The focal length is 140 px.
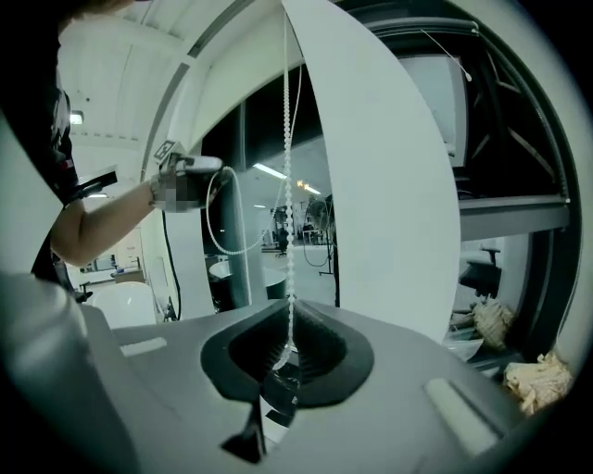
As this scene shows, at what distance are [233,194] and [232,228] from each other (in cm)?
22.5

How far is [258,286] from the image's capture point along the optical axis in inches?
37.44

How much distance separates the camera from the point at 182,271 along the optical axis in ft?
1.79

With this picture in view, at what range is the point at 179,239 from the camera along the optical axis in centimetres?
55.1

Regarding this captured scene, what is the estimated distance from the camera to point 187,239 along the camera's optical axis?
586 mm

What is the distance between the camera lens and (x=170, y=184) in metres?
0.22

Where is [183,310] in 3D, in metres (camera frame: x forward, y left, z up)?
(0.517, 0.549, -0.376)

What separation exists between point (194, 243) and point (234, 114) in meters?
1.05

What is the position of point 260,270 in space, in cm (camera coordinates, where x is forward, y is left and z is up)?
(99.1, 26.4, -27.5)

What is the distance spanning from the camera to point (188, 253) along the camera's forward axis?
1.919ft

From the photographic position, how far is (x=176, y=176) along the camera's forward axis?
22.0cm

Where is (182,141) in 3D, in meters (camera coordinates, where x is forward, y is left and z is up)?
(0.551, 0.622, 0.507)

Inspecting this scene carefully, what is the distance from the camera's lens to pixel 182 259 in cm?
55.7

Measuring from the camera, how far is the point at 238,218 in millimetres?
873
